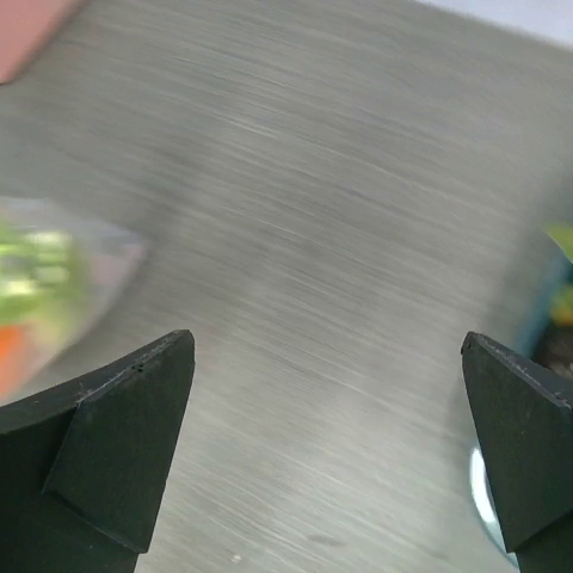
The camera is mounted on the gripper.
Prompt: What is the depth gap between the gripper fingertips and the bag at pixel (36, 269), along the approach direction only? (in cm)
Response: ~9 centimetres

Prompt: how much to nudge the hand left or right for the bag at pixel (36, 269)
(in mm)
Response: left: 163 millimetres

